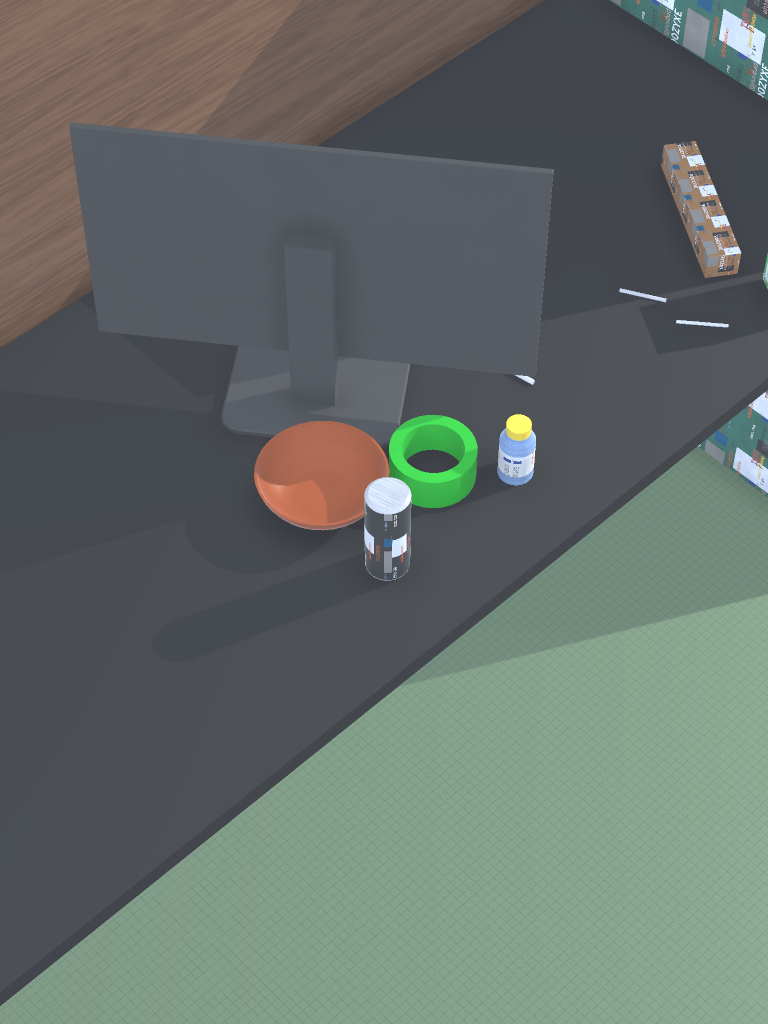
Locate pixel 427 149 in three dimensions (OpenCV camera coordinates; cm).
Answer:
(6.0, -49.9, 300.1)

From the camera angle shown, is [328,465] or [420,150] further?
[420,150]

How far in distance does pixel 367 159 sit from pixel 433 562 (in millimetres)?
482

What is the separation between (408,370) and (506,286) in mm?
250

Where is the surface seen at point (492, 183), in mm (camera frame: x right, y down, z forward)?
(120, -363, 2407)

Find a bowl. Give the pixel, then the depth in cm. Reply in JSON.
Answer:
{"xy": [319, 474], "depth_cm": 264.0}

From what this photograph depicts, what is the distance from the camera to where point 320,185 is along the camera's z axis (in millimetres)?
2445

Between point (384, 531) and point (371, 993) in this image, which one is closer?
point (384, 531)

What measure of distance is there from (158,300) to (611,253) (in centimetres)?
62.9

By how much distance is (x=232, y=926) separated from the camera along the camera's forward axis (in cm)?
312.2

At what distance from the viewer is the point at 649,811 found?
127.55 inches

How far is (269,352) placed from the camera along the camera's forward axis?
2754 millimetres

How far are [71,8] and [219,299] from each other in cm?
37.8

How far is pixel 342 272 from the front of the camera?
8.366 feet

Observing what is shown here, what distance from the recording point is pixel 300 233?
8.217 ft

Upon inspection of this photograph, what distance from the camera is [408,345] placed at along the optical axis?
8.639ft

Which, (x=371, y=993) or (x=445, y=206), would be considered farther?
(x=371, y=993)

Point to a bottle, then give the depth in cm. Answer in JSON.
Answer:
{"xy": [516, 451], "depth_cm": 258.6}

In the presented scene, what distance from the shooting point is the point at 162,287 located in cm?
261.3
